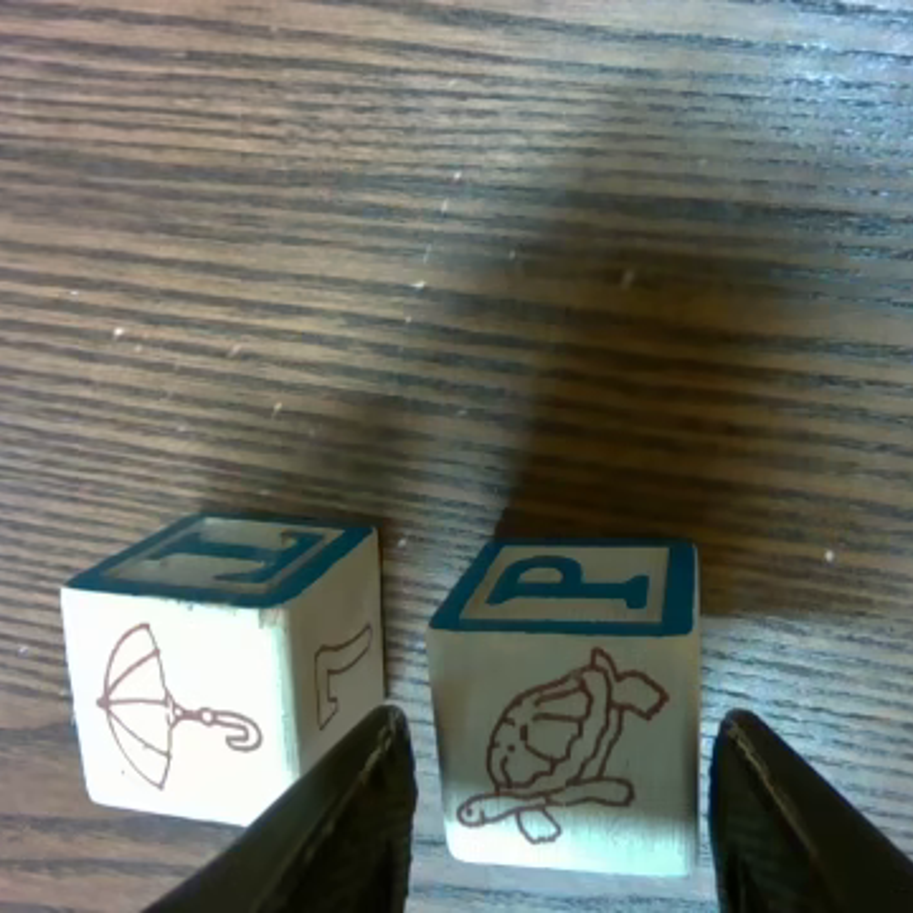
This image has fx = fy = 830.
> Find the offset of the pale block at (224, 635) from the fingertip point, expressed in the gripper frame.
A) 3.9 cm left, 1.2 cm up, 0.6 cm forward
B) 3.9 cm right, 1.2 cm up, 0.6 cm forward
A) 3.9 cm left, 1.2 cm up, 0.6 cm forward
